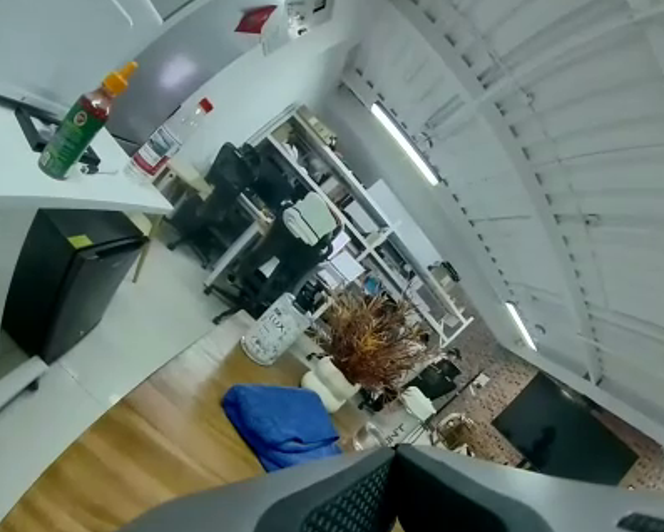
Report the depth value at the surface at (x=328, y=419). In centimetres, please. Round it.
31 cm from the camera.
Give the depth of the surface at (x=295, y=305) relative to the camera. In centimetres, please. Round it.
42 cm, roughly.
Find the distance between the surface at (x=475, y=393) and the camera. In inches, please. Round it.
Approximately 140 in.
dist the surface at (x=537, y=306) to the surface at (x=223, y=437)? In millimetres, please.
Close to 4340 mm.
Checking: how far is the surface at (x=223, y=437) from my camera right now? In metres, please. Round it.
Roughly 0.22 m from the viewpoint.
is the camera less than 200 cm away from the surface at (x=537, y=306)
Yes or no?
no
